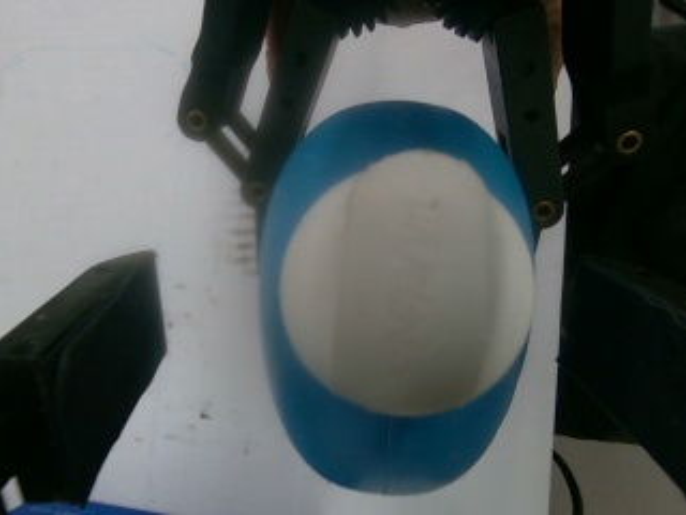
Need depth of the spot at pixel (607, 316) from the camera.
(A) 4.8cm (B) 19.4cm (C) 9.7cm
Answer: C
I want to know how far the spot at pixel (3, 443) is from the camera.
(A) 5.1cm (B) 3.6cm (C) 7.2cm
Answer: C
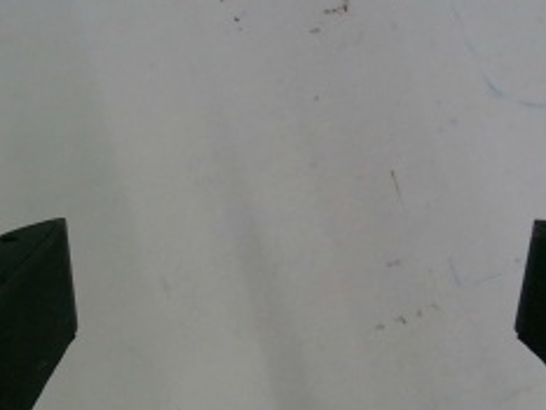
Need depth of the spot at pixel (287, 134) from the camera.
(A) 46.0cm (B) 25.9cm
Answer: B
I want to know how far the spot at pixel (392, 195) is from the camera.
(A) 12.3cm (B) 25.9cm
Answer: B
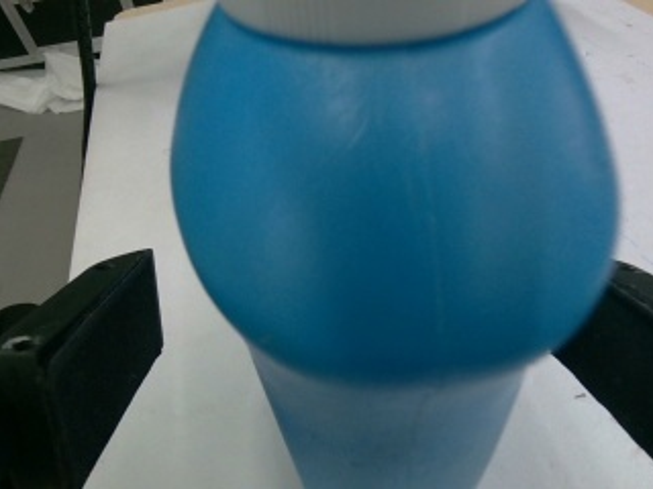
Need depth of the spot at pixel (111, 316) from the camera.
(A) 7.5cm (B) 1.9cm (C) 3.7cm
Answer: A
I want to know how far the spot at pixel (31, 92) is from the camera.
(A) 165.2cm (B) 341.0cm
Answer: A
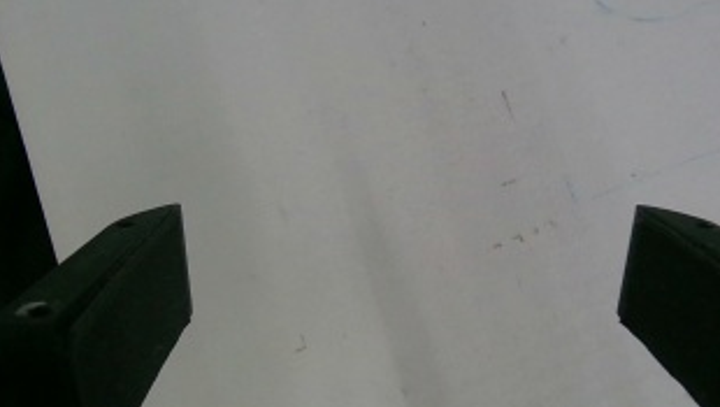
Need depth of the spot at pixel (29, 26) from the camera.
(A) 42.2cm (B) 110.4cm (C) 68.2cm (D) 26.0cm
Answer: D
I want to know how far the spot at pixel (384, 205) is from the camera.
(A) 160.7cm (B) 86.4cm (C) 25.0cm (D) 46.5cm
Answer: C
